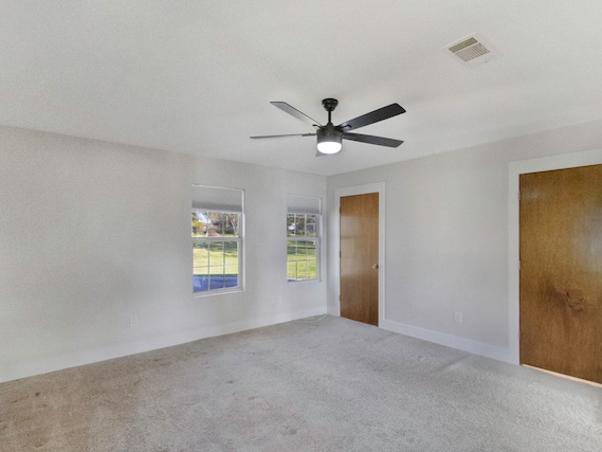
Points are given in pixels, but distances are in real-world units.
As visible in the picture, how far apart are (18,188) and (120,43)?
2319 mm

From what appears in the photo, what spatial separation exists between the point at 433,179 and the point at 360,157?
0.98 metres

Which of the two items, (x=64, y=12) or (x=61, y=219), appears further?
(x=61, y=219)

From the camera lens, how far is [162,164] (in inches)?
161

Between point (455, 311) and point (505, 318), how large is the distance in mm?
556

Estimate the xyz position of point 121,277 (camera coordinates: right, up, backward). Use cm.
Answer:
(-203, -59, -377)

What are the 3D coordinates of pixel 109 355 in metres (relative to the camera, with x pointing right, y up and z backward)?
(-2.10, -1.42, -3.66)

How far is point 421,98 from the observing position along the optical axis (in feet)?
8.35

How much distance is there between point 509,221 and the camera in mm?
3587

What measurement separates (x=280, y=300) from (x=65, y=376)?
9.12 ft

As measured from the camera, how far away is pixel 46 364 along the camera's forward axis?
3322 mm

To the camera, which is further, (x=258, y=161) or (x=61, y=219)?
(x=258, y=161)

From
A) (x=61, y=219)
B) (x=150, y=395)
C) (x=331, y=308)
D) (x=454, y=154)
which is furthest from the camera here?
(x=331, y=308)

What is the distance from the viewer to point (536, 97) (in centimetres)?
252

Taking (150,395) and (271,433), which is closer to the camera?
(271,433)

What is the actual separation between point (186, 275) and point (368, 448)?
2.95 m

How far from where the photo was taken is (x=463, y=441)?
220cm

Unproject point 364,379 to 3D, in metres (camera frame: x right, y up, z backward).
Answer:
(0.60, -1.44, -3.13)

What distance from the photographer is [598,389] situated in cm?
294

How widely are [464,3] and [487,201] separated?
2.75 metres

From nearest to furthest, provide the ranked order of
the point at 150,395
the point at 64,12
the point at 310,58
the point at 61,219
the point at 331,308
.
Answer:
the point at 64,12 < the point at 310,58 < the point at 150,395 < the point at 61,219 < the point at 331,308

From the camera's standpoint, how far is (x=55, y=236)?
339 centimetres

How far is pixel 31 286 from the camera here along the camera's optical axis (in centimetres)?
326
